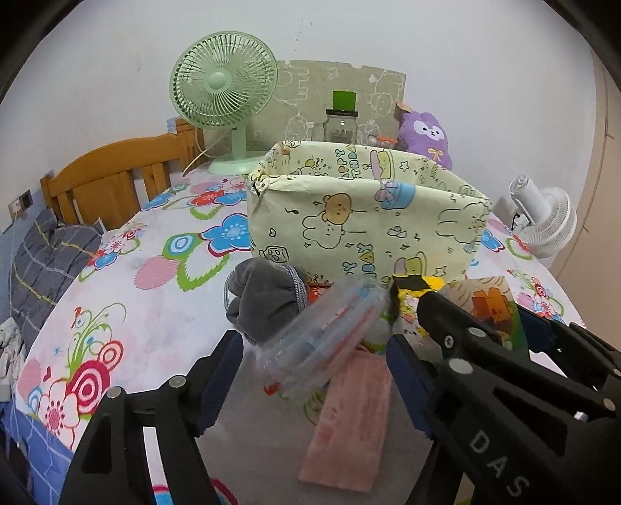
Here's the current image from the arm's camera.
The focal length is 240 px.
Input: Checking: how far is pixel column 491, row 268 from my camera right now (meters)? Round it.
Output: Maybe 0.24 m.
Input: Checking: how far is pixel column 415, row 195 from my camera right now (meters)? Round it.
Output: Maybe 0.15 m.
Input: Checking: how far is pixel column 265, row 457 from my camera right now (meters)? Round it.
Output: Maybe 0.10 m.
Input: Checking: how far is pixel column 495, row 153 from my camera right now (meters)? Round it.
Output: Maybe 0.55 m.
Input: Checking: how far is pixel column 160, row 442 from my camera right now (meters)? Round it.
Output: Maybe 0.04 m.
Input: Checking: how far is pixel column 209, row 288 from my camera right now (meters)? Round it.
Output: Maybe 0.20 m.
